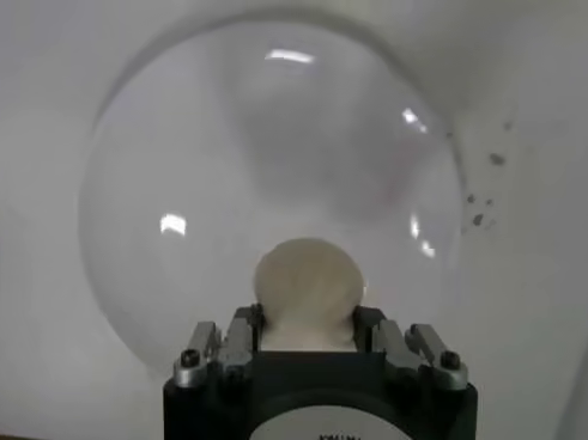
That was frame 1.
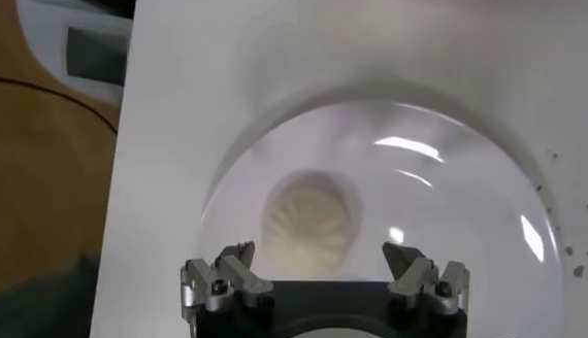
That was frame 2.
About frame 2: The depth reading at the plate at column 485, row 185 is 0.28 m.
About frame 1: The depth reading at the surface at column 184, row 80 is 0.29 m.
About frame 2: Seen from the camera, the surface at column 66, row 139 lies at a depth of 1.13 m.
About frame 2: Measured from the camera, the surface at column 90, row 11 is 0.82 m away.
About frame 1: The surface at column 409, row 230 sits 0.33 m from the camera.
